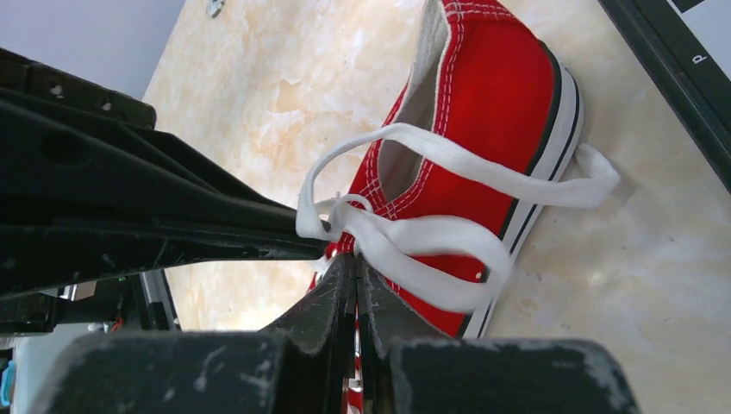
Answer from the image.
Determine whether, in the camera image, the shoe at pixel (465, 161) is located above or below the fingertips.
Above
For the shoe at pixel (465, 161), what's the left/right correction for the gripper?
Right 3.5 centimetres
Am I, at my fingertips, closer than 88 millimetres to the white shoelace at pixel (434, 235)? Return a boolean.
True
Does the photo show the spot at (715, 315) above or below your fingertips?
Below
